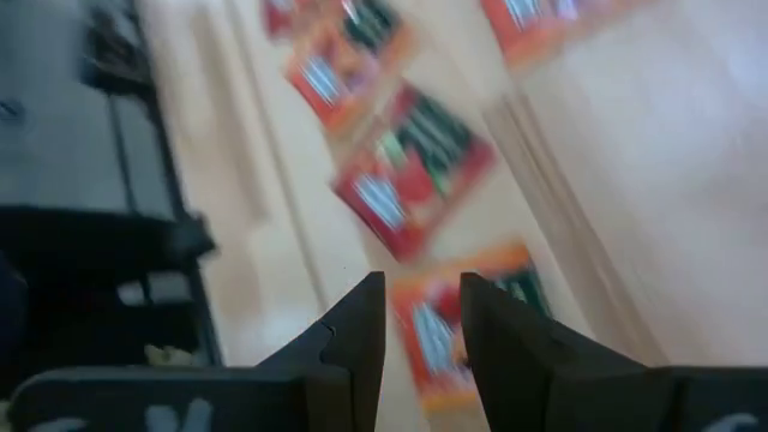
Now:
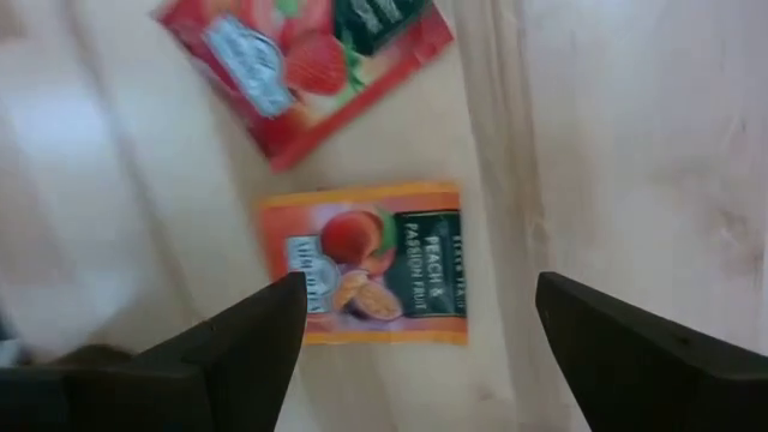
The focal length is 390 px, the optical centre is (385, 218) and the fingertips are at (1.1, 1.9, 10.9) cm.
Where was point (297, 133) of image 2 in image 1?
[411, 235]
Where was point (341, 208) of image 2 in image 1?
[445, 278]
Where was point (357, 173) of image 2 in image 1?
[453, 252]
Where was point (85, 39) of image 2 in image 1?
[294, 208]
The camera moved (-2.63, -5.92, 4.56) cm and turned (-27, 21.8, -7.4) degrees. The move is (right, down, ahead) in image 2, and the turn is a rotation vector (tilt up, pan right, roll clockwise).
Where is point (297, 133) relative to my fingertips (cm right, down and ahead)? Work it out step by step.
Match in image 1: (411, 235)
Lens distortion: small
Corrected for the turn = (411, 235) rotated by (27, -21.8, 7.4) degrees = (261, 27)
Parallax in y = 27 - 133 = -106 px
Pixels from centre = 27 - 218 = -191 px
Depth = (focal length * move down - pixels from centre * move ahead) / parallax = (390 * (-5.92) - (-191) * 4.56) / (-106) = (-2308.8 - (-870.96)) / (-106) = -1437.84 / (-106) = 13.6 cm
Right of the camera = (x - centre x) * depth / focal length = (297 - 385) * 13.6 / 390 = -3.1 cm
Down from the camera = (y - centre y) * depth / focal length = (133 - 218) * 13.6 / 390 = -3.0 cm
Offset = (right, down, depth) - fingertips = (-3.1, -3.0, 13.6) - (1.1, 1.9, 10.9) = (-4.2, -4.9, 2.7) cm
Between the fingers? no
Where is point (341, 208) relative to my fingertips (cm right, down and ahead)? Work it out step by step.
Match in image 1: (445, 278)
Lens distortion: small
Corrected for the turn = (445, 278) rotated by (27, -21.8, 7.4) degrees = (295, 84)
Parallax in y = 84 - 208 = -124 px
Pixels from centre = 84 - 218 = -134 px
Depth = (focal length * move down - pixels from centre * move ahead) / parallax = (390 * (-5.92) - (-134) * 4.56) / (-124) = (-2308.8 - (-611.04)) / (-124) = -1697.76 / (-124) = 13.7 cm
Right of the camera = (x - centre x) * depth / focal length = (341 - 385) * 13.7 / 390 = -1.5 cm
Down from the camera = (y - centre y) * depth / focal length = (208 - 218) * 13.7 / 390 = -0.4 cm
Offset = (right, down, depth) - fingertips = (-1.5, -0.4, 13.7) - (1.1, 1.9, 10.9) = (-2.6, -2.3, 2.8) cm
Between the fingers? no
